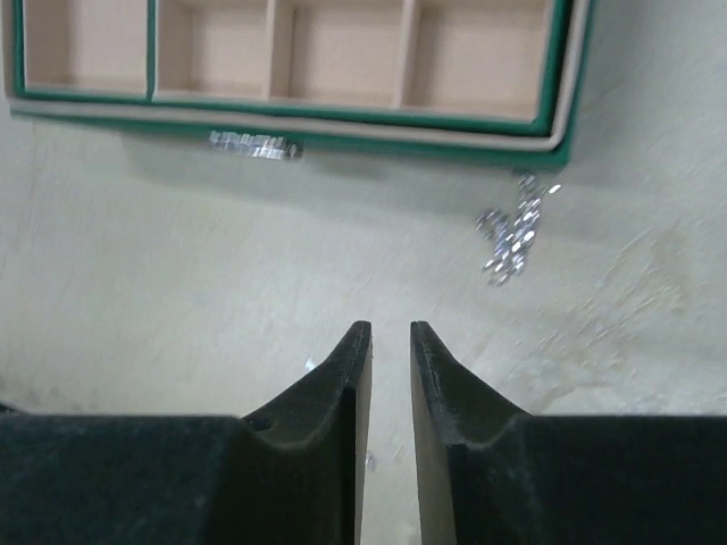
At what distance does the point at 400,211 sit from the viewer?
0.750 feet

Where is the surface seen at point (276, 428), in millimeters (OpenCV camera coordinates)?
(-12, 23, 72)

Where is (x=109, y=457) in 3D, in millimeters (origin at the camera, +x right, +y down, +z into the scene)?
(-17, 12, 33)

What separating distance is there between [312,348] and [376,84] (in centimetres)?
13.2

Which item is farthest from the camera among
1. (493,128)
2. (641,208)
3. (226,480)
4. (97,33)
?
(97,33)

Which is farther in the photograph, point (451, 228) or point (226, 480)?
point (451, 228)

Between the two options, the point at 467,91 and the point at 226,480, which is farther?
the point at 467,91

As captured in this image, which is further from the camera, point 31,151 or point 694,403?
point 31,151

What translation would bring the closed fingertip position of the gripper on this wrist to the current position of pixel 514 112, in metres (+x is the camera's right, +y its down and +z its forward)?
(0.041, -0.070, 0.009)

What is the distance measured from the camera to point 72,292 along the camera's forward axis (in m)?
0.300

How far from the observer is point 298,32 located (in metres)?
0.187

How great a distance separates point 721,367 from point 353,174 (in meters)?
0.179

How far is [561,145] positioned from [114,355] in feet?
0.882

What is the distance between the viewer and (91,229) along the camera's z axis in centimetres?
28.9

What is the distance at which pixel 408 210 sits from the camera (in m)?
0.227

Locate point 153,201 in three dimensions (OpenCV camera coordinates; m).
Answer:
(-0.112, -0.038, 0.273)

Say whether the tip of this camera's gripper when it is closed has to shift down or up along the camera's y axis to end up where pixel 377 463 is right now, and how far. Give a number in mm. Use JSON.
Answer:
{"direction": "down", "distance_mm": 80}

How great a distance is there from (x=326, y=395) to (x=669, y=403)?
0.181 metres

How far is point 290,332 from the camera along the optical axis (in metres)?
0.256

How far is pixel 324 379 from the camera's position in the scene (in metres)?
0.097

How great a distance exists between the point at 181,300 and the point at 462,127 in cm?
18.7

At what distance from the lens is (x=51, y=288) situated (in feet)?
1.002

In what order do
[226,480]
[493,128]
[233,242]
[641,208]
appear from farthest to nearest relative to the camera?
1. [233,242]
2. [641,208]
3. [493,128]
4. [226,480]

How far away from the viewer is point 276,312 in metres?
0.257

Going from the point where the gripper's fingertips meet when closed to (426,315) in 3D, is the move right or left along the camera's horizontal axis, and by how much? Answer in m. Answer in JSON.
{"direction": "right", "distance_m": 0.022}

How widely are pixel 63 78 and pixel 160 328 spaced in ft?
0.432

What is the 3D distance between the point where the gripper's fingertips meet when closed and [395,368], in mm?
96
